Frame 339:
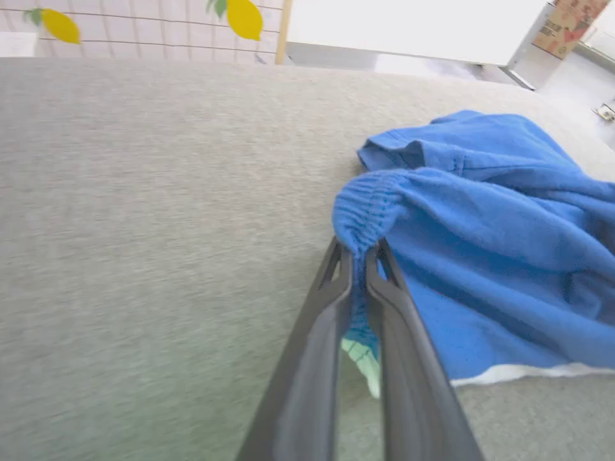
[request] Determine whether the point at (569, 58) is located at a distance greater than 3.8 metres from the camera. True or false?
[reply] false
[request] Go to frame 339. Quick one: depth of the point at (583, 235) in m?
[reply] approx. 0.120 metres
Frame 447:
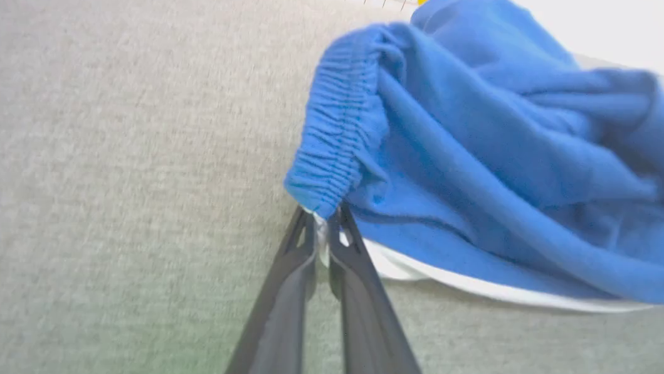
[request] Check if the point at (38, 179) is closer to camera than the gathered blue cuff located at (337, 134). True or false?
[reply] false
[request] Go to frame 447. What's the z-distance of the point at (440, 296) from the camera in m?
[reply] approx. 0.128 metres
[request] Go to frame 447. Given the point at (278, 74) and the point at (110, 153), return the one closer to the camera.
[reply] the point at (110, 153)
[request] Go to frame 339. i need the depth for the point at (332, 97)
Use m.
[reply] approx. 0.256 metres
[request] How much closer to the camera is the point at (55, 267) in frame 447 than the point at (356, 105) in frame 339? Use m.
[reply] 0.156 metres
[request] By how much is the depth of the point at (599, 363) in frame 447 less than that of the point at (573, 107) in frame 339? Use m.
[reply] 1.332 metres
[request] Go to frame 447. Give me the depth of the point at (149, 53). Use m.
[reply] approx. 0.171 metres
